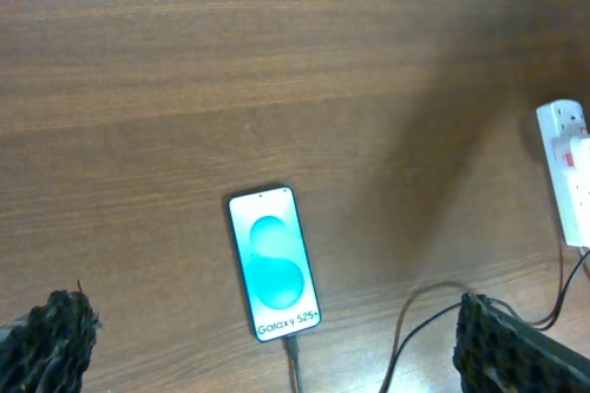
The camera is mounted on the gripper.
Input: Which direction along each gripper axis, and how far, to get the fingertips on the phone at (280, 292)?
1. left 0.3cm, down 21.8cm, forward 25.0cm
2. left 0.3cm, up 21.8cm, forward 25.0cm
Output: 1
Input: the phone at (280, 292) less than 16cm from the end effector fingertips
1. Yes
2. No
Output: 2
